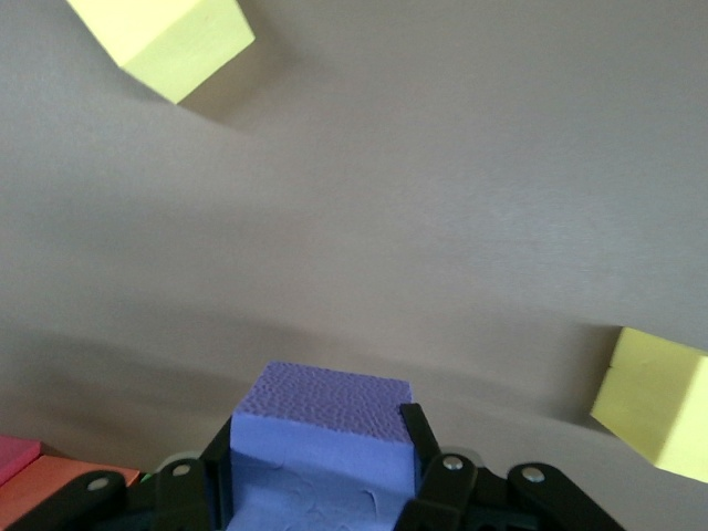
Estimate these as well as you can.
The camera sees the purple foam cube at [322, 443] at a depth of 0.128 m.
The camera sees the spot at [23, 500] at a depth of 0.230 m.
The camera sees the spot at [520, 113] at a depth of 0.256 m.
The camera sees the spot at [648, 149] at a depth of 0.260 m.
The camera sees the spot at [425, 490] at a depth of 0.102 m.
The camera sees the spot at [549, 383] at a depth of 0.271 m.
